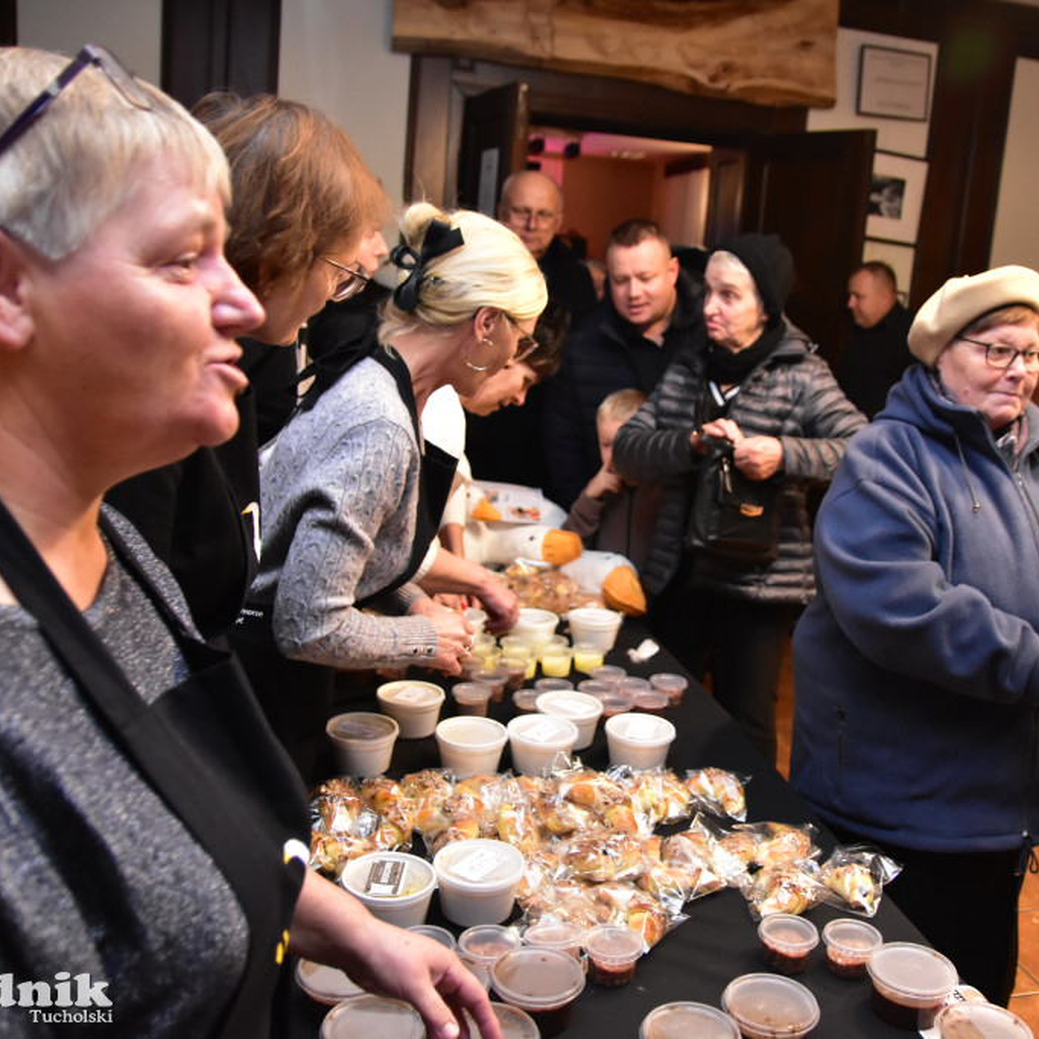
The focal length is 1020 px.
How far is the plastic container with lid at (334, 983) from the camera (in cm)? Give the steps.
Opposite edges: (297, 962), (362, 994)
Real size ≈ 8.2 cm
Size in the image = √((362 − 297)² + (994 − 962)²) = 72 px
Depth = focal length × real size ÷ size in the image = 1020 × 8.2 ÷ 72 = 116.2 cm
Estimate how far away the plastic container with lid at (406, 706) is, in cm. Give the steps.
Opposite edges: (376, 697), (445, 697)
Real size ≈ 12.8 cm
Size in the image = 445 − 376 = 69 px
Depth = focal length × real size ÷ size in the image = 1020 × 12.8 ÷ 69 = 189.2 cm
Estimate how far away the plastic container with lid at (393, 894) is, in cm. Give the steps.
Opposite edges: (339, 882), (436, 882)
Real size ≈ 12.5 cm
Size in the image = 436 − 339 = 97 px
Depth = focal length × real size ÷ size in the image = 1020 × 12.5 ÷ 97 = 131.4 cm
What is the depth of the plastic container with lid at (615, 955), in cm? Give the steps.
Opposite edges: (583, 947), (647, 947)
Real size ≈ 7.9 cm
Size in the image = 647 − 583 = 64 px
Depth = focal length × real size ÷ size in the image = 1020 × 7.9 ÷ 64 = 125.9 cm
